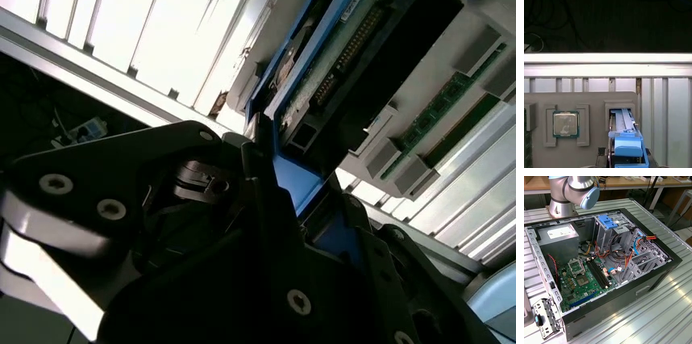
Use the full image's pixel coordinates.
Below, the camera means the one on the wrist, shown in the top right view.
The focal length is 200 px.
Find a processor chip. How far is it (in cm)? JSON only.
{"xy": [565, 123], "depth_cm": 27.7}
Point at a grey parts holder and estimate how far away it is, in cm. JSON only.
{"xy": [591, 101], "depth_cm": 29.0}
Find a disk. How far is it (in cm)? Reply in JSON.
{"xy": [623, 122], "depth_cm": 19.3}
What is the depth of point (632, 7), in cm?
112.4
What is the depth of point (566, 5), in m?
1.117
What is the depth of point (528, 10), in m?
1.118
